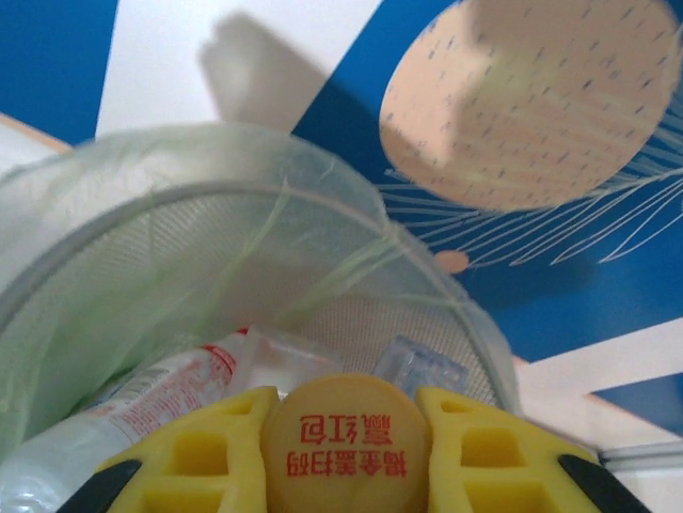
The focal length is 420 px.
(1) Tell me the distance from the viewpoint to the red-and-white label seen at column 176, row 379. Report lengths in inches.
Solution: I'd say 9.2 in.
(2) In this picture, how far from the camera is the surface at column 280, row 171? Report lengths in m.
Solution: Its depth is about 0.227 m.
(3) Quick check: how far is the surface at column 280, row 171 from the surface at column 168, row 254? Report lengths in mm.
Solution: Estimated: 77 mm.
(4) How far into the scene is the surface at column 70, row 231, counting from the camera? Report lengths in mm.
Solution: 157 mm or so.
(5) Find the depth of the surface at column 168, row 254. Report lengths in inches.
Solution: Depth: 9.1 in.
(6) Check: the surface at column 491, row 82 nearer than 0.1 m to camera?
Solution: no
